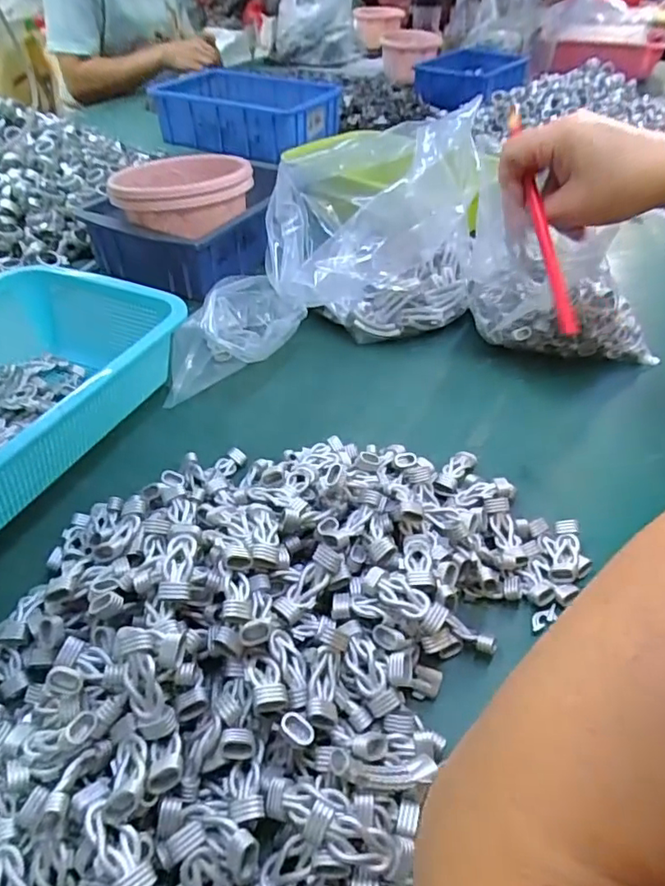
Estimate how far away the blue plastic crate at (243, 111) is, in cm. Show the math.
Edges: (148, 99), (338, 127)
Actual size ≈ 35.1 cm
Size in pixels = √((338 - 148)² + (127 - 99)²) = 192 px
Focal length ≈ 570 px
Distance = focal length · actual size / size in pixels = 570 · 35.1 / 192 = 104.2 cm
